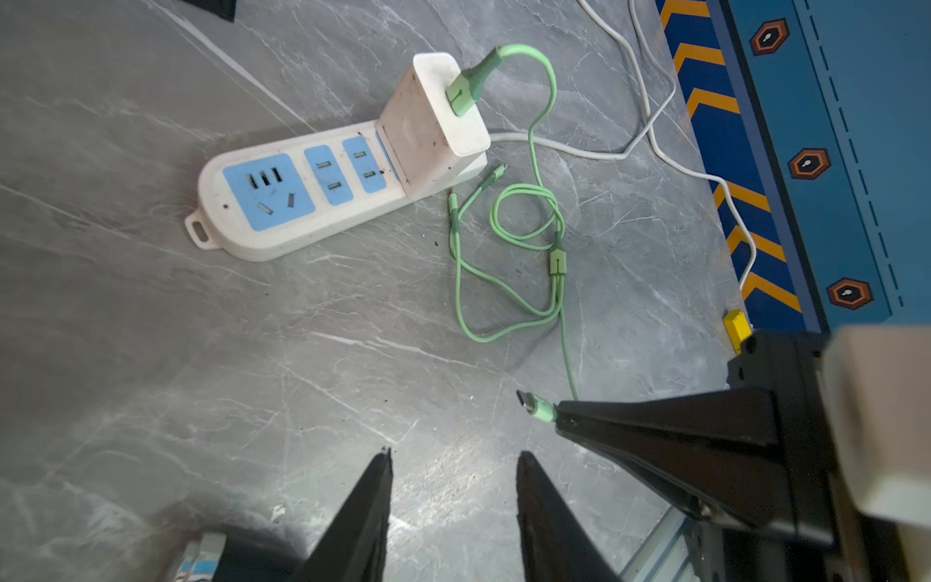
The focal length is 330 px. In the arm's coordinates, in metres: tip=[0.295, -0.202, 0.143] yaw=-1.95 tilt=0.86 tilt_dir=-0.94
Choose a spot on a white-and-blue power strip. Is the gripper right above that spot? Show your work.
White-and-blue power strip: pixel (301, 197)
Where the gripper would land: (346, 415)
Gap right in the image ≈ -0.040 m
Gap up in the image ≈ 0.114 m
Image right, in the arm's axes = (cos(yaw), sin(yaw)) = (cos(-1.95), sin(-1.95)) = (-0.370, -0.929)
Image up, in the arm's axes = (-sin(yaw), cos(yaw)) = (0.929, -0.370)
Move = gap right × image right + gap up × image up = -0.040 × (-0.370, -0.929) + 0.114 × (0.929, -0.370) = (0.121, -0.005) m
New position = tip + move = (0.295, -0.202) + (0.121, -0.005) = (0.416, -0.207) m
Distance to move = √(0.121² + (-0.005)²) = 0.121 m
Lined up (within 0.02 m)? 0.121 ≥ 0.02, so no
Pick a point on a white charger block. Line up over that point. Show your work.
White charger block: pixel (432, 127)
Where the gripper would land: (346, 415)
Gap right in the image ≈ 0.014 m
Gap up in the image ≈ 0.145 m
Image right, in the arm's axes = (cos(yaw), sin(yaw)) = (cos(-1.95), sin(-1.95)) = (-0.370, -0.929)
Image up, in the arm's axes = (-sin(yaw), cos(yaw)) = (0.929, -0.370)
Move = gap right × image right + gap up × image up = 0.014 × (-0.370, -0.929) + 0.145 × (0.929, -0.370) = (0.130, -0.067) m
New position = tip + move = (0.295, -0.202) + (0.130, -0.067) = (0.425, -0.269) m
Distance to move = √(0.130² + (-0.067)²) = 0.146 m
Already lined up (within 0.02 m)? 0.146 ≥ 0.02, so no
